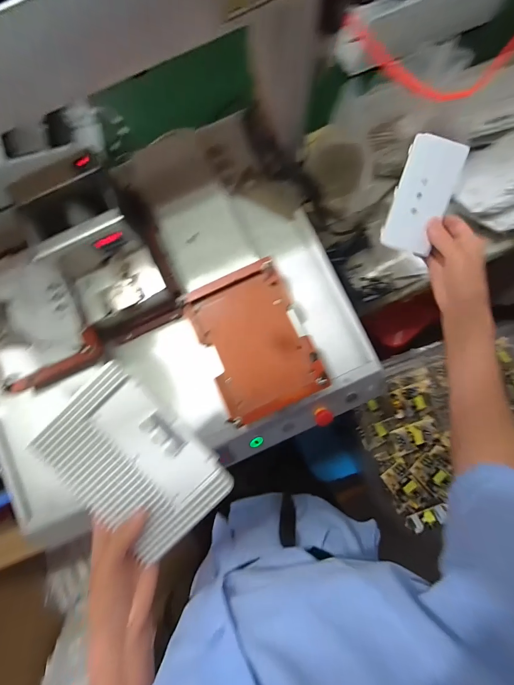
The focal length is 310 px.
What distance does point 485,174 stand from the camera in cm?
61.9

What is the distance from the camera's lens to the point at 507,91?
668 millimetres

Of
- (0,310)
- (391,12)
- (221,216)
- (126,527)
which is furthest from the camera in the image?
(391,12)

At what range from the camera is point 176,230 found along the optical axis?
1.722ft

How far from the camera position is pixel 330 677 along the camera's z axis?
19.9 cm

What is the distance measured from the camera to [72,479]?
325 mm

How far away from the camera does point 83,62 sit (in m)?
0.481

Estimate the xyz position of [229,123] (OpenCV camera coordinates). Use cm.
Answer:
(-4.7, -37.9, 54.0)

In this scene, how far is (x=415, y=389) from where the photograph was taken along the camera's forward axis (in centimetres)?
68.6

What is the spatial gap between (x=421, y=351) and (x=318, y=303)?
412 mm

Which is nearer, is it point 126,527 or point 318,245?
point 126,527

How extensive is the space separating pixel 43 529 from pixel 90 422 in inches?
13.98

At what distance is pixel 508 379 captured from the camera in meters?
0.750

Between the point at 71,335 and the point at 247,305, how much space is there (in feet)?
0.933

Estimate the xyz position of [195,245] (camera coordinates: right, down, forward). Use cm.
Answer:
(-10.3, -16.2, 52.1)

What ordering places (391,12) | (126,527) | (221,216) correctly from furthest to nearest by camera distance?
(391,12)
(221,216)
(126,527)

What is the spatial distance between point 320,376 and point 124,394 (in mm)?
271

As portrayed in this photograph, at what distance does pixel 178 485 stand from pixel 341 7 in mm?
540

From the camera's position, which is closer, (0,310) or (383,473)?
(0,310)

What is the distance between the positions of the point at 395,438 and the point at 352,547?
299 millimetres

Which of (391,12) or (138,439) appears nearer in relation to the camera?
(138,439)

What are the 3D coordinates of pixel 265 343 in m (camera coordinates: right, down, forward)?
(0.013, 0.001, 0.489)

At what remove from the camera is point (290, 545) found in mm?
435
